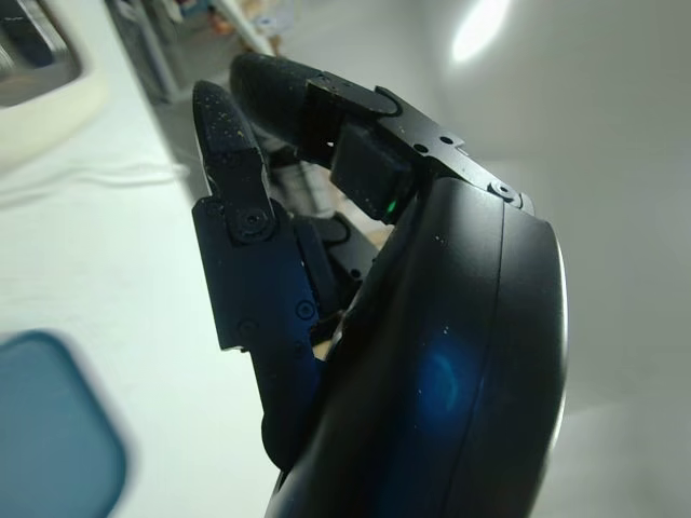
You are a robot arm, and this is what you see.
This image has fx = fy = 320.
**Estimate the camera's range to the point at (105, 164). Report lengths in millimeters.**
368 mm.

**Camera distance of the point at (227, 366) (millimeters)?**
507 mm.

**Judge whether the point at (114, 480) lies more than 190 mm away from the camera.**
Yes.

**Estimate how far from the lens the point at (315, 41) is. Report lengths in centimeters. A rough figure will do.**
272 cm.

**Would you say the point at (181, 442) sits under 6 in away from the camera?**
No.

